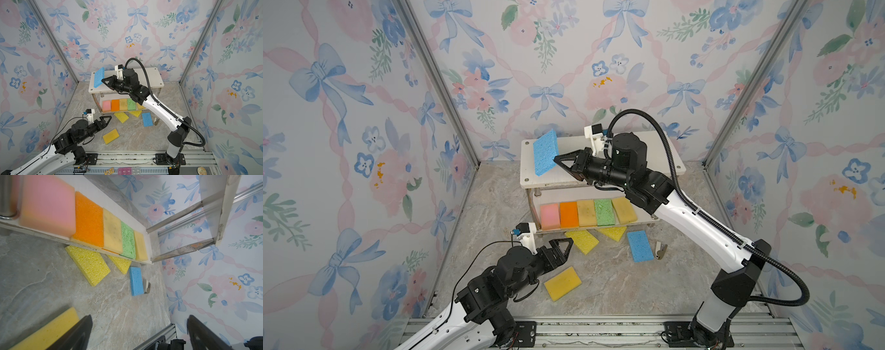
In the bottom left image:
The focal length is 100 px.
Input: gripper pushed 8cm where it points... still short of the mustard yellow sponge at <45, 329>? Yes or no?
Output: no
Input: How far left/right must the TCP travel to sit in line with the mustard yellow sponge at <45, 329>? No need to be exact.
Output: 17cm to the left
